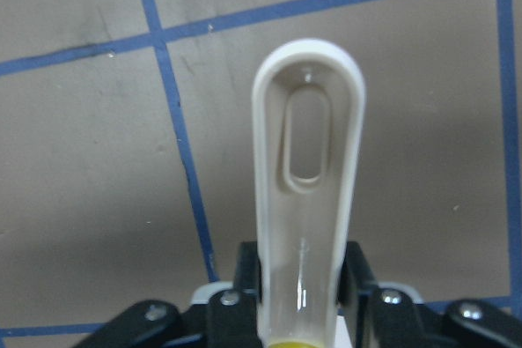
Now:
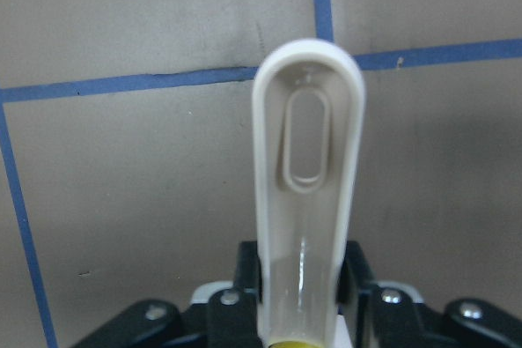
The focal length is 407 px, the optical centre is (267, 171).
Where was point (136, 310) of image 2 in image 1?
on the gripper
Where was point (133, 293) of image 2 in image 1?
[37, 249]
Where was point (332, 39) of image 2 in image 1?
[159, 20]
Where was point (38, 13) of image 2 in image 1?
out of view
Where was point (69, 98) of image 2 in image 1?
out of view
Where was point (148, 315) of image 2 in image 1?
on the gripper
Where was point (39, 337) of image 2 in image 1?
out of view
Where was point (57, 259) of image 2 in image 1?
out of view
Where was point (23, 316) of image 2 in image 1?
out of view
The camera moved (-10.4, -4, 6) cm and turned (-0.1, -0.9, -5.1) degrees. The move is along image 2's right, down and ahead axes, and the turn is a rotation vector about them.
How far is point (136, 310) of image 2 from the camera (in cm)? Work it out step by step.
In image 1: it moves with the camera, so can't triangulate
Depth by eye: about 10.0 cm
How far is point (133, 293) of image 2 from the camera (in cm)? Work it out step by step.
In image 1: (37, 249)
Lens distortion: small
With the camera's turn undone = (37, 249) rotated by (0.1, 0.9, 5.1) degrees = (40, 227)
Disparity in x = 40 - 133 = -93 px
Pixels from centre = 40 - 267 = -227 px
Depth = (focal length * move right - pixels from centre * move ahead) / disparity = (407 * (-10.4) - (-227) * 6) / (-93) = (-4232.8 - (-1362)) / (-93) = -2870.8 / (-93) = 30.9 cm
